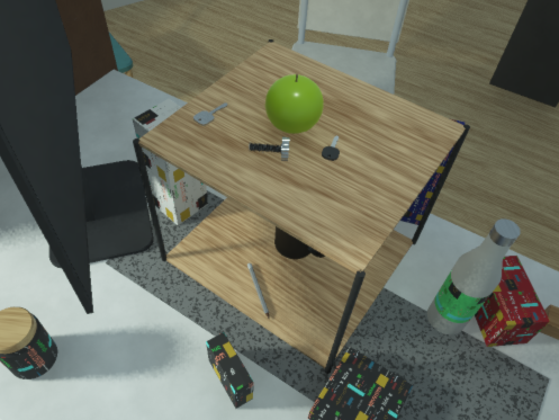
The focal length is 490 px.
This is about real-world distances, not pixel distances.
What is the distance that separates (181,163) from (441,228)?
0.518m

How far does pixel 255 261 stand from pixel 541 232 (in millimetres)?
1743

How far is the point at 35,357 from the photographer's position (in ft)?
2.103

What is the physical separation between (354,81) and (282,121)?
0.571 ft

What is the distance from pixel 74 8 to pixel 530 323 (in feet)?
3.244

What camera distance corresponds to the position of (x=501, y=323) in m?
0.703

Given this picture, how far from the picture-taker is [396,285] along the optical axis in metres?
0.808

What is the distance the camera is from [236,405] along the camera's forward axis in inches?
25.90

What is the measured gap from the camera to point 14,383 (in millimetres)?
672

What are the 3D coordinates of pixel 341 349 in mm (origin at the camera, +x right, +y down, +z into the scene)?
(92, 208, 724)

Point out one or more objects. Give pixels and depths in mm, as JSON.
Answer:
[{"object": "box", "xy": [360, 403], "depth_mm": 647}, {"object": "monitor", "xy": [39, 117], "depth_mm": 523}]

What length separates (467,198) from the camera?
87.28 inches

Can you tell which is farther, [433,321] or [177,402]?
[433,321]

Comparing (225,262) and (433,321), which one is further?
(225,262)

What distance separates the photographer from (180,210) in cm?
83.9

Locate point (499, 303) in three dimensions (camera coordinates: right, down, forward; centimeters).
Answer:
(31.9, 13.5, 70.9)

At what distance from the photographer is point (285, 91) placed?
0.587m

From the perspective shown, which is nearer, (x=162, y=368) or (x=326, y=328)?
(x=162, y=368)
